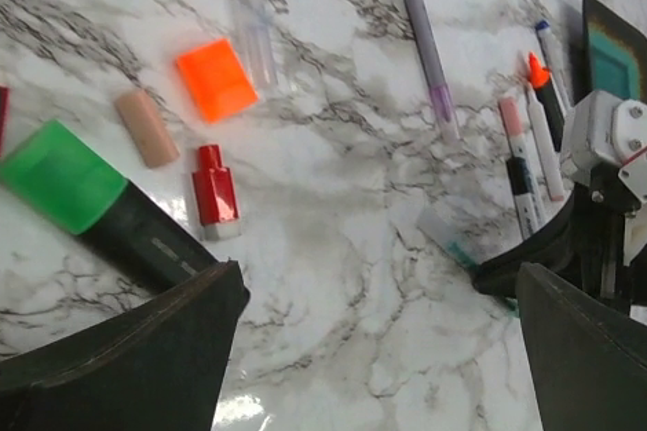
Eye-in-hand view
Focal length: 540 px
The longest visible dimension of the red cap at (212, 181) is 0.033 m.
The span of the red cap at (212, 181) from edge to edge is 0.015 m.
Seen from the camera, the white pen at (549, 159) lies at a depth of 0.487 m.
